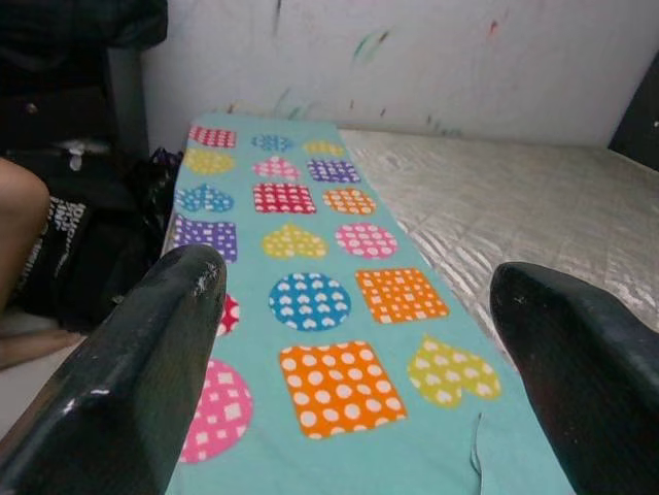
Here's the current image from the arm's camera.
(1) between point [100, 331] and point [223, 282] which is further from camera
Answer in a sentence.
Solution: Of point [100, 331] and point [223, 282], the more distant from the viewpoint is point [223, 282].
(2) Depth estimate for point [597, 220], please. Give it in mm. Answer in a sentence.
Solution: From where the picture was taken, point [597, 220] is about 1131 mm away.
(3) Find the depth of the blanket at [310, 300]. Give it in mm. Answer in a sentence.
Solution: The camera's distance to the blanket at [310, 300] comes out to 676 mm.
(4) Point [550, 371] — depth? Give it in mm. Answer in a sentence.
Solution: From the viewpoint of this photo, point [550, 371] is 77 mm away.
